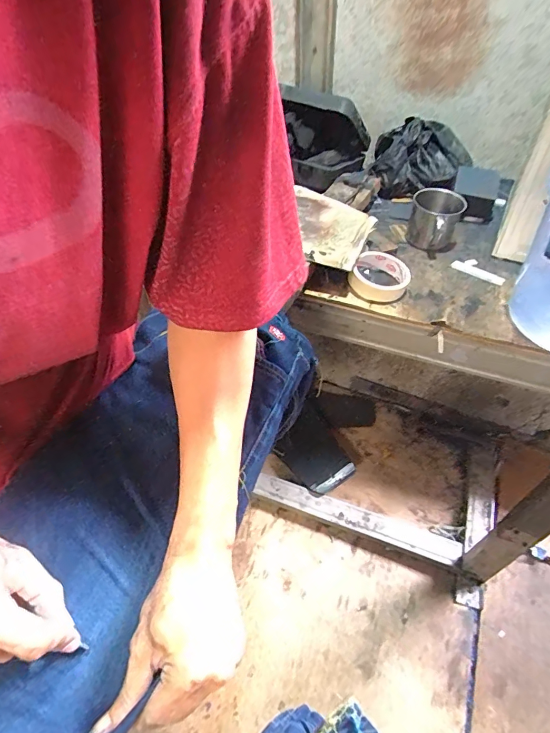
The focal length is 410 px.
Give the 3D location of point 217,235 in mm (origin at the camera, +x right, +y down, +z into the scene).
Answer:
(-42, -95, 294)

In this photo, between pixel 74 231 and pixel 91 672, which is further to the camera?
pixel 91 672

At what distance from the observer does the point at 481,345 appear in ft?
1.825

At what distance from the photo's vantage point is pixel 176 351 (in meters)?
0.363

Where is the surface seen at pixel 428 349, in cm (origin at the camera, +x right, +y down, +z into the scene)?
(22.9, -2.6, 60.7)

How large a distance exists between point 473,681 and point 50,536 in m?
1.105

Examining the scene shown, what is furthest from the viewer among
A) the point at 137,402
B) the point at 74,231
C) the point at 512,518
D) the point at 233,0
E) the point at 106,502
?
the point at 512,518

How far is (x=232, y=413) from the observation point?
1.169ft

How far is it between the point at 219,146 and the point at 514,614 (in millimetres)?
1292

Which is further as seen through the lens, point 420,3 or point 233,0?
point 420,3

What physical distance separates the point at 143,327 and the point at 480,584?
1106 millimetres

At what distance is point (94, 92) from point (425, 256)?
58.3 centimetres

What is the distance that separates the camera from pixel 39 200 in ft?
0.687

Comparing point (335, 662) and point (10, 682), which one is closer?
point (10, 682)

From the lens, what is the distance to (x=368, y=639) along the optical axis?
3.361 feet

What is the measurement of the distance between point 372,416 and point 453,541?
0.455 m

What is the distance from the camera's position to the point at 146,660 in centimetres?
30.2

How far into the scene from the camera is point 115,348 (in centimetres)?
44.0

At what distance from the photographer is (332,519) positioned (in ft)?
3.874

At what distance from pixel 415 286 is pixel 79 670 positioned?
1.980 feet

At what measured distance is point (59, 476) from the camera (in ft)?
1.276

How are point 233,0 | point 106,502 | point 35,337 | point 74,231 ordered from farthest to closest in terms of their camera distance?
point 106,502, point 35,337, point 74,231, point 233,0

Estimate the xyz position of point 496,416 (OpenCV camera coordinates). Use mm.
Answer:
(756, 172, 1390)
